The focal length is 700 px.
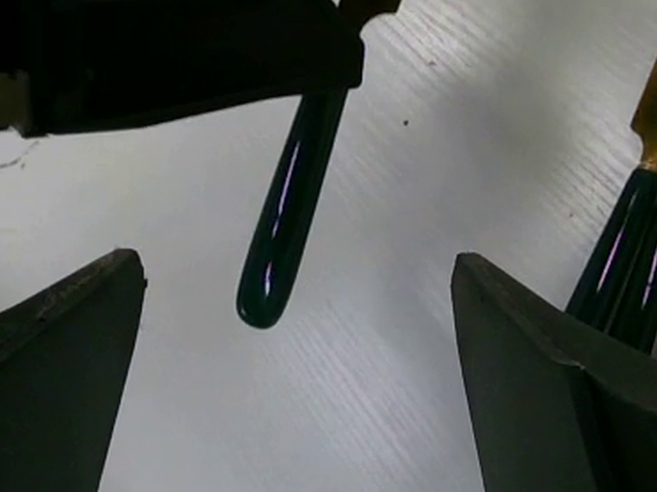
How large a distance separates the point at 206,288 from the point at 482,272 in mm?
201

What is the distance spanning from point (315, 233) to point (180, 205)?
7.2 cm

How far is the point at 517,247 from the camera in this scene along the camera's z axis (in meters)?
0.25

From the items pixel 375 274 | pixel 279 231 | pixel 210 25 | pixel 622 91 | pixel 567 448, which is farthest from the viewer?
pixel 375 274

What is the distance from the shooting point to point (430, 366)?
0.873 feet

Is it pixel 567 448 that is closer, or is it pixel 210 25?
pixel 567 448

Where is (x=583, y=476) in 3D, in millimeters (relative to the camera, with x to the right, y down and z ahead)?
(28, 25, 79)

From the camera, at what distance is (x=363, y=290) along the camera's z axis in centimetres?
27.9

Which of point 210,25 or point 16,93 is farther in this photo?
point 210,25

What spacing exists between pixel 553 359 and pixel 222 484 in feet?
0.80

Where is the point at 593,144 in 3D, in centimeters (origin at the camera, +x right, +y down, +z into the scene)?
(9.2, -3.5, 24.1)

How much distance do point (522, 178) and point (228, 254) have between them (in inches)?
5.17

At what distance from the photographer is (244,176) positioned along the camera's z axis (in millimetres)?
306

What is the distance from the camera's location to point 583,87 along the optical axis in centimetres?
24.2

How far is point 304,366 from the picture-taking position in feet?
0.95

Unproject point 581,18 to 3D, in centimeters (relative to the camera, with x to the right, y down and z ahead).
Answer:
(9.1, -8.1, 24.3)

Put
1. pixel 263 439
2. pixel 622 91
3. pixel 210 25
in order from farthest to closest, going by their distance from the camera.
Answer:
pixel 263 439
pixel 622 91
pixel 210 25

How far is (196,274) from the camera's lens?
0.32m

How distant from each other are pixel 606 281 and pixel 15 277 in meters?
0.29

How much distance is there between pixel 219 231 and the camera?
312 millimetres

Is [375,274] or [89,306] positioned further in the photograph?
[375,274]

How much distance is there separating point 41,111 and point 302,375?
0.19 m

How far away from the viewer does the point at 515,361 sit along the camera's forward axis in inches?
4.09
